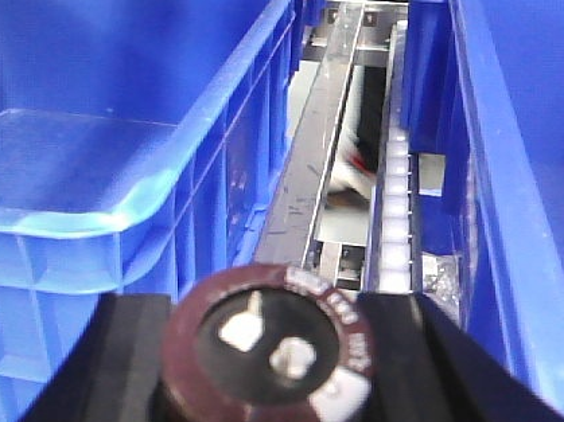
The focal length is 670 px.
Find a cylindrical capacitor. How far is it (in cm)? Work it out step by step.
Position in the image: (267, 363)
Edges: (163, 385), (369, 385)
Size in the image = 369 - 163 = 206 px
Actual size ≈ 2.5 cm
Distance from the camera = focal length · actual size / size in the image = 670 · 2.5 / 206 = 8.1 cm
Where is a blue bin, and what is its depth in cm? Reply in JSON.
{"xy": [57, 129], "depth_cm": 64.8}
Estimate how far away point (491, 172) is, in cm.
25.5
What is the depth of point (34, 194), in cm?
55.4
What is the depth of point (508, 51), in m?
0.576
